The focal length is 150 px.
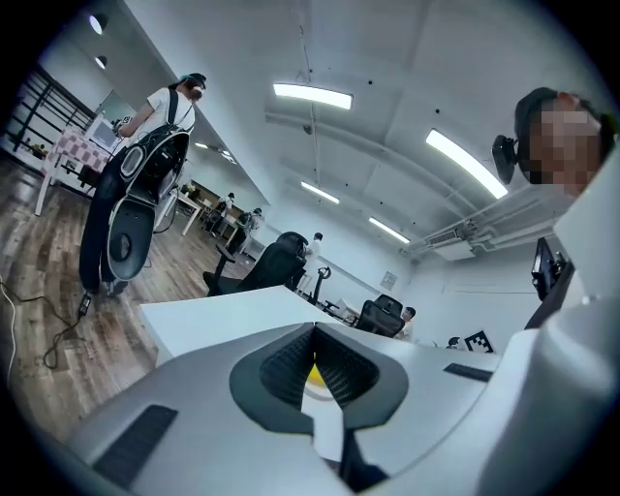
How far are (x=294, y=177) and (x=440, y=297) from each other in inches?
219.37

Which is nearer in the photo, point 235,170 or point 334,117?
point 334,117

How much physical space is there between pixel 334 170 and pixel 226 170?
4.644m

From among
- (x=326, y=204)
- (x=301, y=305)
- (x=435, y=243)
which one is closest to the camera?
(x=301, y=305)

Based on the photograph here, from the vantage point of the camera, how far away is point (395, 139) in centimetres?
200.6

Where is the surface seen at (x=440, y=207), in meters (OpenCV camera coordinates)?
(2.751, -0.928, 2.504)

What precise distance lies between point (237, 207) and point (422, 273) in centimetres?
656.7

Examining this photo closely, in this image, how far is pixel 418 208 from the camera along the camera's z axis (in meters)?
2.956

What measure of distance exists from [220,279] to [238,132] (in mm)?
3428

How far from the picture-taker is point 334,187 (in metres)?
4.014

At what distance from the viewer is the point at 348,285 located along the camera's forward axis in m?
4.451

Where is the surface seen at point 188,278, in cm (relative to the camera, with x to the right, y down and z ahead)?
(-157.9, 35.5, 151.4)

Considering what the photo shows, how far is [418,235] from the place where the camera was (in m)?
3.593

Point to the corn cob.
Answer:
[314, 371]

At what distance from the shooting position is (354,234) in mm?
4743

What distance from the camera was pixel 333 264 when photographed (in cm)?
459.4

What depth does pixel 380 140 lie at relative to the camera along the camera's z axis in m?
2.217

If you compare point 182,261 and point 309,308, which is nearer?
point 309,308
